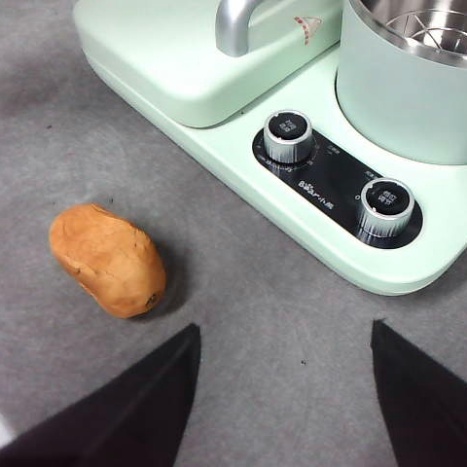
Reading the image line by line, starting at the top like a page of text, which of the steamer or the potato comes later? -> The potato
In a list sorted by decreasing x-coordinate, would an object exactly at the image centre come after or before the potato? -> Before
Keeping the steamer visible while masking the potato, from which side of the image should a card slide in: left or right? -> Left
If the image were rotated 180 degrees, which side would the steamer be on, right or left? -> Left
